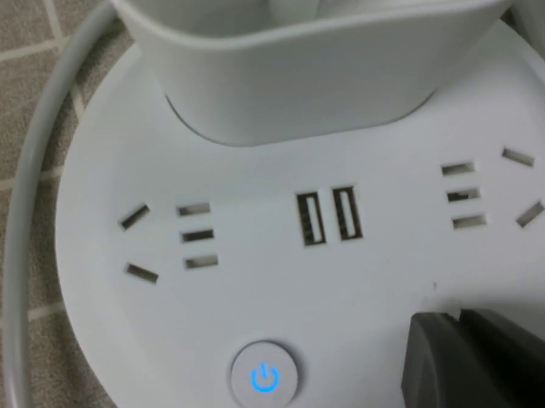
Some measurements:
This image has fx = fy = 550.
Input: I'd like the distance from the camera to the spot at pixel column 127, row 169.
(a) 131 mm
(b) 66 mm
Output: (a) 131 mm
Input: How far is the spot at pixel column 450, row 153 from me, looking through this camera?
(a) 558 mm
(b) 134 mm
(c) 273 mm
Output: (b) 134 mm
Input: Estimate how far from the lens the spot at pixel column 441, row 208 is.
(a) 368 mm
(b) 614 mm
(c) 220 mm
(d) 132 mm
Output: (d) 132 mm
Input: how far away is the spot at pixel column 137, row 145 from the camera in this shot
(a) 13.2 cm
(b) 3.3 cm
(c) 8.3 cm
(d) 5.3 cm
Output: (a) 13.2 cm
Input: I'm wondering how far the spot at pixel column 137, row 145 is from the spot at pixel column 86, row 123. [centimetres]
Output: 1.5 cm
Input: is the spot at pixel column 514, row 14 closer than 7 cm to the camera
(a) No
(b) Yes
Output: (a) No
